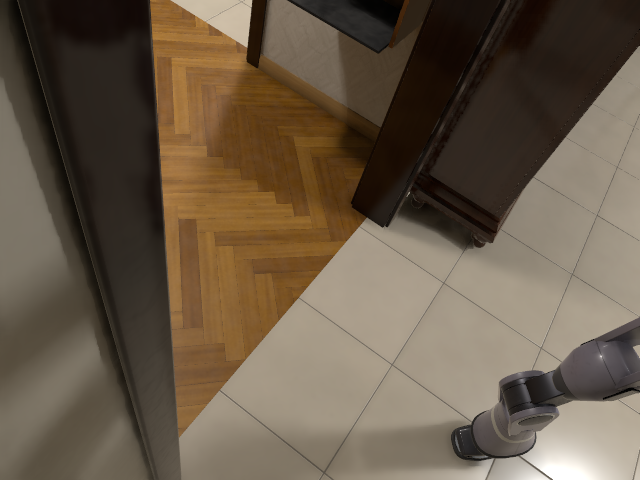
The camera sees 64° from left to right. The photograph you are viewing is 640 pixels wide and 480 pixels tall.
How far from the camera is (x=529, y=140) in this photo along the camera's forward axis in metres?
1.627

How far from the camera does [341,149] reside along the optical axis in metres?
2.186

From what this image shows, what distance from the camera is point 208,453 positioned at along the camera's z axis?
4.613 feet

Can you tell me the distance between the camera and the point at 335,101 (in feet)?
7.372

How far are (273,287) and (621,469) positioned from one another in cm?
124.6

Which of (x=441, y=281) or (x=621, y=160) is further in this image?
(x=621, y=160)

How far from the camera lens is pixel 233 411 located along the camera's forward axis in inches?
58.38

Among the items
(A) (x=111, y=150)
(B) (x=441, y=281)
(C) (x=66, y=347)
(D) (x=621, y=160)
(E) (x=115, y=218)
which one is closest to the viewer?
(A) (x=111, y=150)

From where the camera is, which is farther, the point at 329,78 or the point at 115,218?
the point at 329,78

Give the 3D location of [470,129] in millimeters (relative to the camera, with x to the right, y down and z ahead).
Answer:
(502, -369, 1721)

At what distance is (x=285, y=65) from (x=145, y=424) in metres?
1.878

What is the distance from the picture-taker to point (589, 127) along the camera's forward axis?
2653 millimetres

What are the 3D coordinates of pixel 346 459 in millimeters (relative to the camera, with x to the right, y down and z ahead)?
(76, 626, 1471)

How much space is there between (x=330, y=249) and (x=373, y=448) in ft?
2.279

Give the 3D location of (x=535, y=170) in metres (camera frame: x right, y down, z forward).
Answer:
(0.702, -0.227, 1.680)

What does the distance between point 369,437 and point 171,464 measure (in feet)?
2.159

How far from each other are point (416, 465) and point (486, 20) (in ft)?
4.034

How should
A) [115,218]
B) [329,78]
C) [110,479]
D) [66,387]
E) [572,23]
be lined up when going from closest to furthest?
[115,218] → [66,387] → [110,479] → [572,23] → [329,78]

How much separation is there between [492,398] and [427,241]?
619mm

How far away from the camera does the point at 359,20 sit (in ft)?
5.325

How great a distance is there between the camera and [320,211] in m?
1.969

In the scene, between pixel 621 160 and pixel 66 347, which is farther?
pixel 621 160

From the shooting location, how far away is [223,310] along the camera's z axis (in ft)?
5.427
